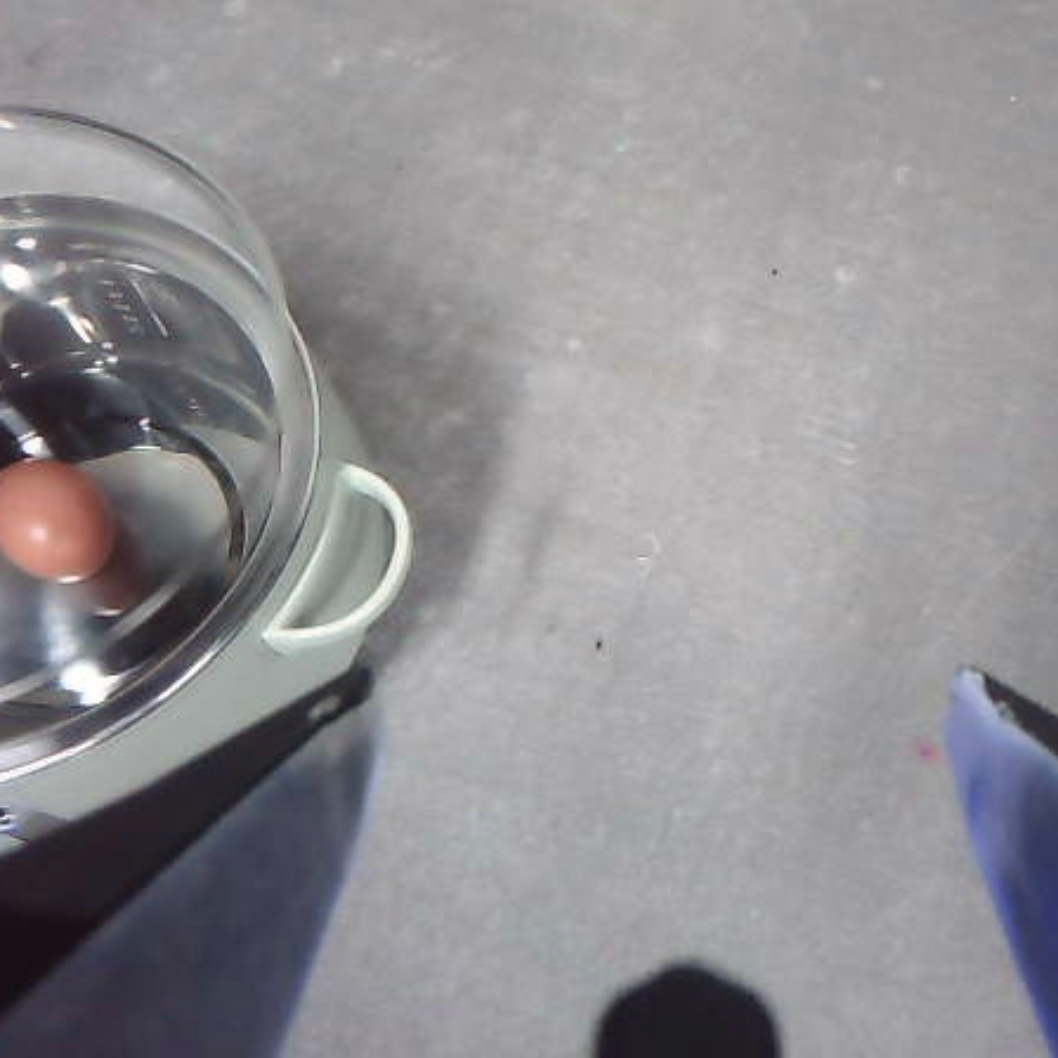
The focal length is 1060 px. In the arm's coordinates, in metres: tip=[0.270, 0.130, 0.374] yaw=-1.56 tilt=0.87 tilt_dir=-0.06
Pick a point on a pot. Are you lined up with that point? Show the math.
Pot: pixel (298, 610)
Where the gripper would land if it went straight down: (589, 956)
Offset right in the image ≈ -0.111 m
Offset up in the image ≈ 0.101 m
Image right, in the arm's axes = (cos(yaw), sin(yaw)) = (cos(-1.56), sin(-1.56)) = (0.011, -1.000)
Image up, in the arm's axes = (-sin(yaw), cos(yaw)) = (1.000, 0.011)
Move = offset right × image right + offset up × image up = -0.111 × (0.011, -1.000) + 0.101 × (1.000, 0.011) = (0.100, 0.112) m
Goal = tip + move = (0.270, 0.130) + (0.100, 0.112) = (0.370, 0.242) m
Distance to move = √(0.100² + 0.112²) = 0.150 m
Lined up (within 0.02 m)? 0.150 ≥ 0.02, so no
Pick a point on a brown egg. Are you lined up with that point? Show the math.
Brown egg: pixel (50, 518)
Where the gripper would land if it went straight down: (589, 956)
Offset right in the image ≈ -0.216 m
Offset up in the image ≈ 0.145 m
Image right, in the arm's axes = (cos(yaw), sin(yaw)) = (cos(-1.56), sin(-1.56)) = (0.011, -1.000)
Image up, in the arm's axes = (-sin(yaw), cos(yaw)) = (1.000, 0.011)
Move = offset right × image right + offset up × image up = -0.216 × (0.011, -1.000) + 0.145 × (1.000, 0.011) = (0.143, 0.218) m
Goal = tip + move = (0.270, 0.130) + (0.143, 0.218) = (0.413, 0.348) m
Distance to move = √(0.143² + 0.218²) = 0.261 m
Lined up (within 0.02 m)? 0.261 ≥ 0.02, so no
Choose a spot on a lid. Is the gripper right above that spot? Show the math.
Lid: pixel (109, 397)
Where the gripper would land if it went straight down: (589, 956)
Offset right in the image ≈ -0.229 m
Offset up in the image ≈ 0.226 m
Image right, in the arm's axes = (cos(yaw), sin(yaw)) = (cos(-1.56), sin(-1.56)) = (0.011, -1.000)
Image up, in the arm's axes = (-sin(yaw), cos(yaw)) = (1.000, 0.011)
Move = offset right × image right + offset up × image up = -0.229 × (0.011, -1.000) + 0.226 × (1.000, 0.011) = (0.223, 0.231) m
Goal = tip + move = (0.270, 0.130) + (0.223, 0.231) = (0.493, 0.361) m
Distance to move = √(0.223² + 0.231²) = 0.321 m
Lined up (within 0.02 m)? 0.321 ≥ 0.02, so no
